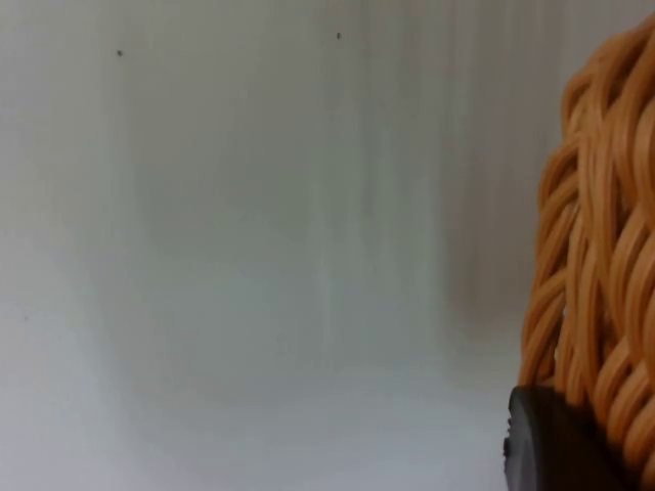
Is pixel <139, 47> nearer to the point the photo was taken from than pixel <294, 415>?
Yes

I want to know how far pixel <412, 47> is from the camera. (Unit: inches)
7.0 inches

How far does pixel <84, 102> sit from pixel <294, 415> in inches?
4.4 inches

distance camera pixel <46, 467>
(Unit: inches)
6.5 inches

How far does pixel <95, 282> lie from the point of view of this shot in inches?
6.2 inches

